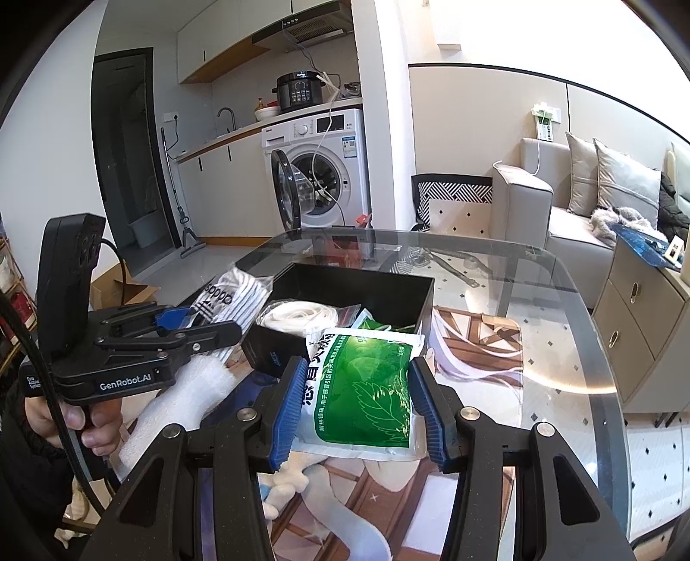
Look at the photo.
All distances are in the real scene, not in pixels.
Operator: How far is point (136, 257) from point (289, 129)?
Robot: 233.3 cm
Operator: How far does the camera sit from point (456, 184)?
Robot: 150.8 cm
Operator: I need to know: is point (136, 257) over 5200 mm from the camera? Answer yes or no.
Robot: No
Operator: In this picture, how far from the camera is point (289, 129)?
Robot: 116.7 cm
